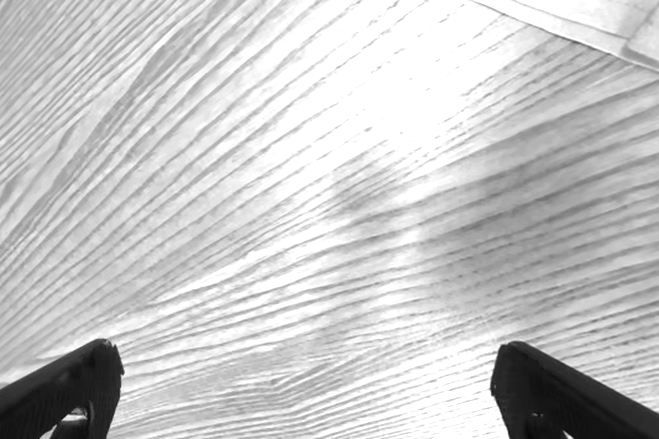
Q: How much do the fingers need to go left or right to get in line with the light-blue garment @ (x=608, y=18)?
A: 4.2 inches to the right
